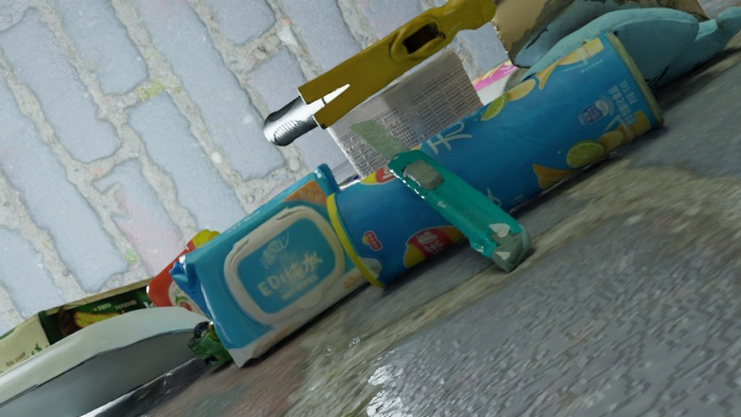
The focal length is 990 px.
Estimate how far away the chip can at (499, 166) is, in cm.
63.8
